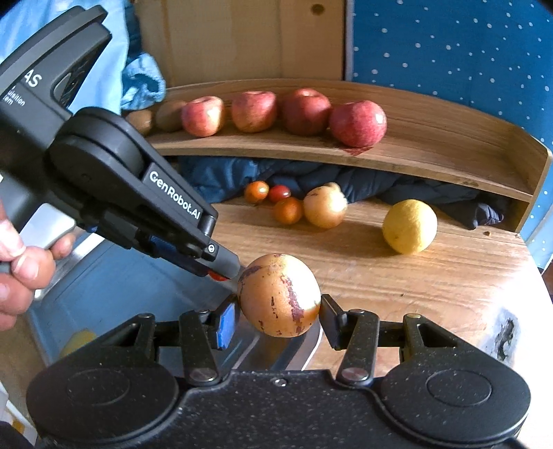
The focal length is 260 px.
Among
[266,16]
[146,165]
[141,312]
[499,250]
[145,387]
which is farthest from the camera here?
[266,16]

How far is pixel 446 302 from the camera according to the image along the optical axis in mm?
203

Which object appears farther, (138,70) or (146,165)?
(138,70)

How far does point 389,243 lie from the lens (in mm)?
246

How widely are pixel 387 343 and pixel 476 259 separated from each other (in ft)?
0.78

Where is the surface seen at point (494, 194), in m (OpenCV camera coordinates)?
(0.291, -0.058, 0.256)

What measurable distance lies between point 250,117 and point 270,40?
138mm

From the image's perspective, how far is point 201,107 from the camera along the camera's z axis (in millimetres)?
298

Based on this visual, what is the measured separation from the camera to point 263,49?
12.18 inches

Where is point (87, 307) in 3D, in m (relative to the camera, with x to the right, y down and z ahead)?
(-0.200, 0.073, 0.207)

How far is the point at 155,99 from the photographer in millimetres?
343

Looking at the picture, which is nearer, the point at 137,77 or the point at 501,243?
the point at 501,243

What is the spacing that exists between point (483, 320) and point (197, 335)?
0.819 ft

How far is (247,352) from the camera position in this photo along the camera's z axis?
0.18 meters

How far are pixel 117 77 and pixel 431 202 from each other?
51.0cm

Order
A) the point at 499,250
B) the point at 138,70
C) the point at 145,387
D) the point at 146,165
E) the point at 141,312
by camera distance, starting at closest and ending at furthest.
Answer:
the point at 145,387 < the point at 146,165 < the point at 141,312 < the point at 499,250 < the point at 138,70

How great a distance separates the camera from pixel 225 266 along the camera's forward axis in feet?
0.56

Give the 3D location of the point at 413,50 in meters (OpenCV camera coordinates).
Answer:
(0.182, -0.254, 0.246)

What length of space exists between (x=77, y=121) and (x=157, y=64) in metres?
0.42

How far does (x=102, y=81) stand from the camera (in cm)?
28.1

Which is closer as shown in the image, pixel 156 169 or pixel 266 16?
pixel 156 169

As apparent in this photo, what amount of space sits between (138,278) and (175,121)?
0.25 meters

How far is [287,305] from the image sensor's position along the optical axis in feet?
0.39
